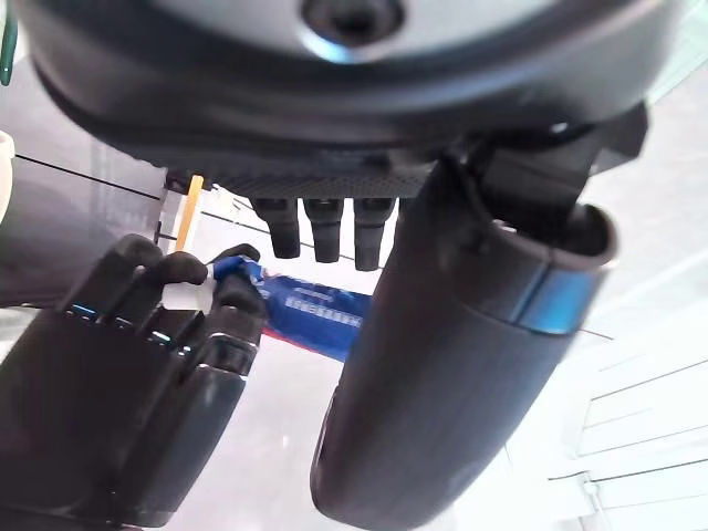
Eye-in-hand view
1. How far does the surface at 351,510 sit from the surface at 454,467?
35 mm
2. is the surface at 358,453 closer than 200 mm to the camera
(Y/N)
Y
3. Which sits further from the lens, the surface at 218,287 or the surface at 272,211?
the surface at 218,287
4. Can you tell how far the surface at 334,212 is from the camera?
137 mm
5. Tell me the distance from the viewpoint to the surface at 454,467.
72 mm
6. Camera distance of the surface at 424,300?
61 mm
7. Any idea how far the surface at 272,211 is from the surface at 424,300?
80 mm
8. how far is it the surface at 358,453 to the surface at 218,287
106 mm
